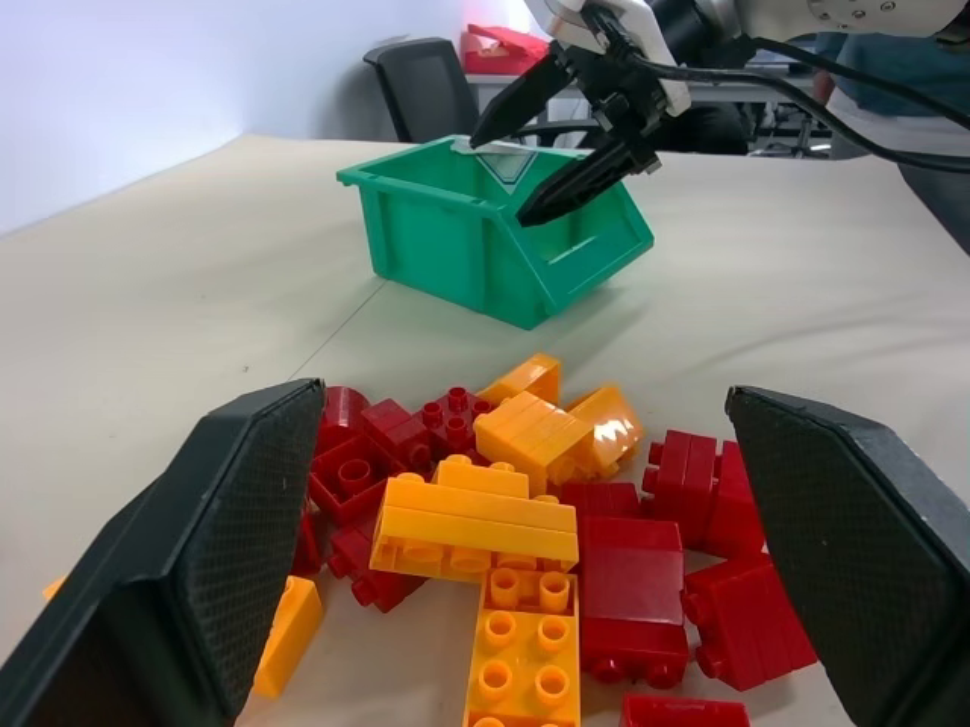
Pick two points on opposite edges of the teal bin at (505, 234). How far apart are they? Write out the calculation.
Actual size ≈ 19.0 cm
Opposite edges: (363, 216), (643, 252)
Apparent size = √((643 − 363)² + (252 − 216)²) = 282 px
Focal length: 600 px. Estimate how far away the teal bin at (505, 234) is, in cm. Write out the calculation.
Depth = focal length × actual size / apparent size = 600 × 19.0 / 282 = 40.4 cm
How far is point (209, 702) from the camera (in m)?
0.064
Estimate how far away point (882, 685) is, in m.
0.066
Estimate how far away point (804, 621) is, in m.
0.080
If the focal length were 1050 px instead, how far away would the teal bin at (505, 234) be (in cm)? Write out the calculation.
Depth = focal length × actual size / apparent size = 1050 × 19.0 / 282 = 70.7 cm
